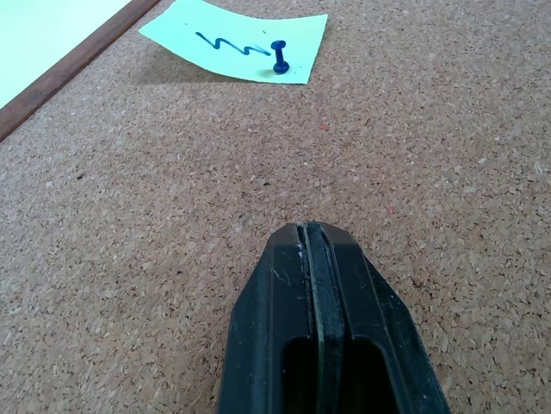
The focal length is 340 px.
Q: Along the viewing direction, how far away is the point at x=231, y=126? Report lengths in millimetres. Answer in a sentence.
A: The point at x=231, y=126 has a depth from the camera of 143 mm.
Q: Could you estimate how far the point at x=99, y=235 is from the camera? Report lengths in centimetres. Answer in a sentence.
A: The estimated depth of the point at x=99, y=235 from the camera is 12.1 cm.
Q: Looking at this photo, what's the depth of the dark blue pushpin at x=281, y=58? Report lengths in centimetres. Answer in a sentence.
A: The dark blue pushpin at x=281, y=58 appears at a camera distance of 15.4 cm.
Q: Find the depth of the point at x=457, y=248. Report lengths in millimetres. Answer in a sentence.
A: The point at x=457, y=248 appears at a camera distance of 99 mm.
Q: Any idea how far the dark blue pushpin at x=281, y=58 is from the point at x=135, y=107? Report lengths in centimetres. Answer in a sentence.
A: The estimated distance from the point at x=135, y=107 to the dark blue pushpin at x=281, y=58 is 7.2 cm.
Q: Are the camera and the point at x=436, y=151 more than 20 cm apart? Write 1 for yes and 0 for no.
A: 0
